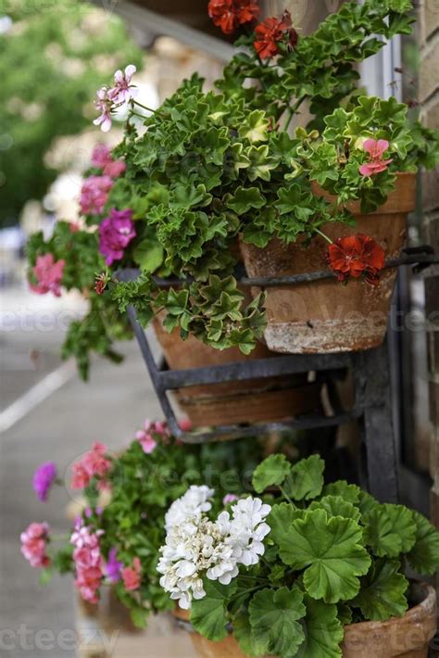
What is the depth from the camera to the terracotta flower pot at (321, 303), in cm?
168.1
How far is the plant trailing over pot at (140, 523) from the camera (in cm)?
201.9
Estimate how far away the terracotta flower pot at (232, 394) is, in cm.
193.3
